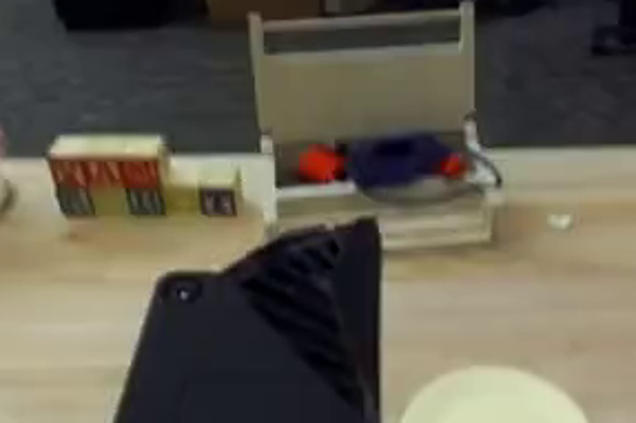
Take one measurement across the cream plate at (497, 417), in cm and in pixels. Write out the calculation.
Physical span ~ 11.2 cm
Opposite edges: (402, 414), (586, 414)
Apparent span = 586 - 402 = 184 px
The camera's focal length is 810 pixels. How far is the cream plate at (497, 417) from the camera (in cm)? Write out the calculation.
Depth = focal length * physical span / apparent span = 810 * 11.2 / 184 = 49.3 cm
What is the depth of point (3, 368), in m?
0.542
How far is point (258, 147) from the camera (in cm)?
251.9
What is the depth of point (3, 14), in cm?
348.5
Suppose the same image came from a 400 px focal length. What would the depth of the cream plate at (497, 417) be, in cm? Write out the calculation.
Depth = focal length * physical span / apparent span = 400 * 11.2 / 184 = 24.3 cm
